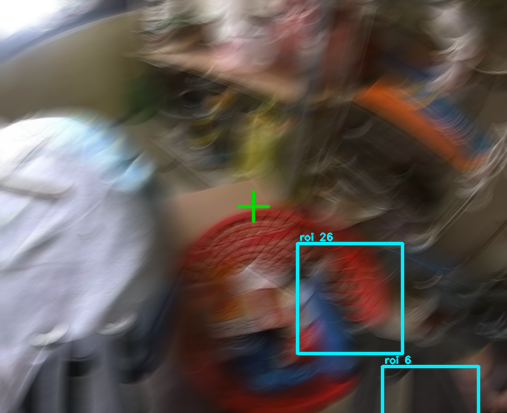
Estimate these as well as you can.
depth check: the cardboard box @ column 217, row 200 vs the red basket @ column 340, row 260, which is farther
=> cardboard box
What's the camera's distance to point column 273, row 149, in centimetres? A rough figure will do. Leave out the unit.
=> 63
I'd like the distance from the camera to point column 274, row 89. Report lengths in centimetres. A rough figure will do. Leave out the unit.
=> 47
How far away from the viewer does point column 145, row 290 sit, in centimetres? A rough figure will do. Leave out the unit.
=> 17
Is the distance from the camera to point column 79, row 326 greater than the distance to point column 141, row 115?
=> No
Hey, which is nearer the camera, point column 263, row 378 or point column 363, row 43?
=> point column 263, row 378
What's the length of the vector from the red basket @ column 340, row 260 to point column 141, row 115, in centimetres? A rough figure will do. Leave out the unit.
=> 150
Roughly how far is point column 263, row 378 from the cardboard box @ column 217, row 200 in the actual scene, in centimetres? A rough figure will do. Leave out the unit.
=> 33
